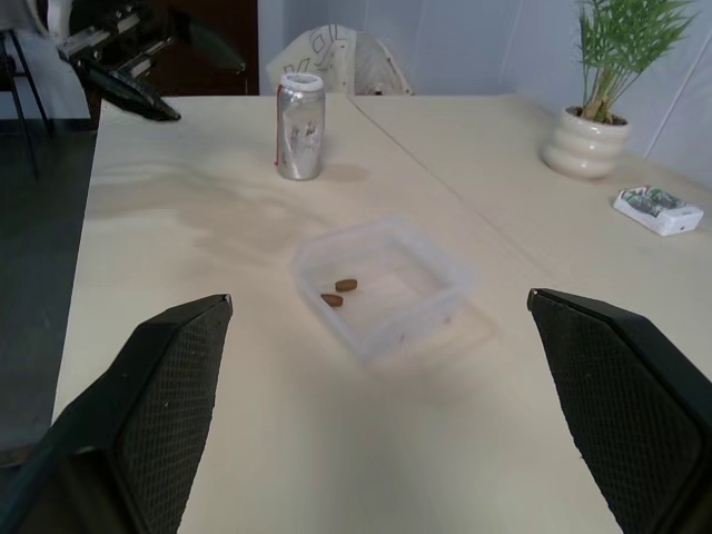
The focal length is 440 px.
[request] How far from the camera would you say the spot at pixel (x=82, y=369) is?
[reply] 11.0in
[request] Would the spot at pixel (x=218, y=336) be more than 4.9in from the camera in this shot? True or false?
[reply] false
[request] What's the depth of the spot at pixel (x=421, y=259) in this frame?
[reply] 16.3in
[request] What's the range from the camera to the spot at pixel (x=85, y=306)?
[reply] 12.8in
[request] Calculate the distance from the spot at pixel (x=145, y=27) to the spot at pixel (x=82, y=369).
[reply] 9.3in
